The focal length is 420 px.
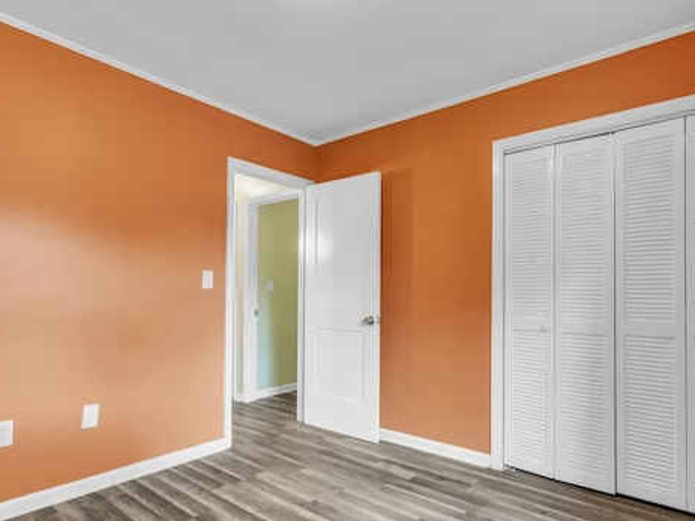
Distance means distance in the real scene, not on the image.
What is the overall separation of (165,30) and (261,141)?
122 cm

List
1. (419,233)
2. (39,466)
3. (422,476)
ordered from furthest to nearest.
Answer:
(419,233) → (422,476) → (39,466)

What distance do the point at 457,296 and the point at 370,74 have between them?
5.16 feet

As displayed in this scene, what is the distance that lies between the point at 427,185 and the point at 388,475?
2.02 meters

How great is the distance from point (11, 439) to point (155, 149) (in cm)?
182

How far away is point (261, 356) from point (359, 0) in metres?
3.43

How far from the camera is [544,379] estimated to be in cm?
257

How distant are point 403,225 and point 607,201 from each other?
1350 millimetres

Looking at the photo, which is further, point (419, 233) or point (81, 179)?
point (419, 233)

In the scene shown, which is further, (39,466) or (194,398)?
(194,398)

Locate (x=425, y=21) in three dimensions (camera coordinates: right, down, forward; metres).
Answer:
(0.40, -1.21, 2.21)

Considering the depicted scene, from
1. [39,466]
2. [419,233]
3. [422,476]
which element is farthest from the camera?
[419,233]

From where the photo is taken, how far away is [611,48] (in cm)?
245

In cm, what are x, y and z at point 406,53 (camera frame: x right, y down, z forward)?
(34, -119, 249)

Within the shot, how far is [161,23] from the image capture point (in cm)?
223

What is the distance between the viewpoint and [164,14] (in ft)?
7.09

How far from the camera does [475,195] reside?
2.91 metres

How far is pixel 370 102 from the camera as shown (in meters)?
3.14

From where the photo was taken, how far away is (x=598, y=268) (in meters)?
2.44

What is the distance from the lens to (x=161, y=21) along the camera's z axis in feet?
7.28

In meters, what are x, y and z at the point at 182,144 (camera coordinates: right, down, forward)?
(-1.12, -0.78, 2.91)

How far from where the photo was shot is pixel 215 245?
304 centimetres
